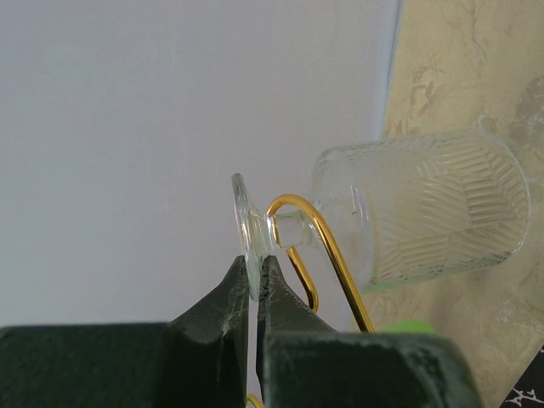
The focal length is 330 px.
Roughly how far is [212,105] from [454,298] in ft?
1.233

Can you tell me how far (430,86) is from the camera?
396mm

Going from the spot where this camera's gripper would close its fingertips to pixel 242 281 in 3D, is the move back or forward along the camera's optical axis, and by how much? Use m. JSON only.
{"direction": "back", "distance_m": 0.041}

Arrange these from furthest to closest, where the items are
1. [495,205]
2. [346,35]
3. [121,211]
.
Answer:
[346,35]
[121,211]
[495,205]

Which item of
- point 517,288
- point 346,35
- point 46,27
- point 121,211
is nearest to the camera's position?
point 46,27

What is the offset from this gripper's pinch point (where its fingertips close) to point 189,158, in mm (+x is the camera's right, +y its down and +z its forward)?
(-99, -84, 258)

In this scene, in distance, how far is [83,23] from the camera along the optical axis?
31.8cm

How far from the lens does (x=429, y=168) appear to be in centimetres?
13.4

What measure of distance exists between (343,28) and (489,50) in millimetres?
174

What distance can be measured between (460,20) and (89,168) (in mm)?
436

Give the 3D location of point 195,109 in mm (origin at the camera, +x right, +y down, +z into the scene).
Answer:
(-96, -115, 388)

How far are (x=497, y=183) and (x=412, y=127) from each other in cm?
32.2

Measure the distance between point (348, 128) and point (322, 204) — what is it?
36.1 cm

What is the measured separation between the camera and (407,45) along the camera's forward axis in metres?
0.418

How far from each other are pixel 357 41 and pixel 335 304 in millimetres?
434

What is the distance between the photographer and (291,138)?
0.451m

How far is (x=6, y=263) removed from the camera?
0.366 m

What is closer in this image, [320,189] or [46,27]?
[320,189]

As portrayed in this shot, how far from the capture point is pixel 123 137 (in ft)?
1.208

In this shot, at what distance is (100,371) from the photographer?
30 millimetres

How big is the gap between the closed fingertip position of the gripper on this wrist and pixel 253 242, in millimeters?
12

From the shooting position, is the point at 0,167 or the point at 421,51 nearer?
the point at 0,167

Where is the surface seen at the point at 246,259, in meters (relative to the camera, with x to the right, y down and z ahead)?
(-0.012, 0.022, 0.135)

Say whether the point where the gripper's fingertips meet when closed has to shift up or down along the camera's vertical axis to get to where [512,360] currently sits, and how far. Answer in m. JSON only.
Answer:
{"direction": "down", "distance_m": 0.139}

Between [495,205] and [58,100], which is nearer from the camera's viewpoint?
[495,205]

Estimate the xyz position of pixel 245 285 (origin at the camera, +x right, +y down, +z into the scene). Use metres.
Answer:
(-0.010, 0.025, 0.105)

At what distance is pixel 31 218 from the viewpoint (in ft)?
1.182
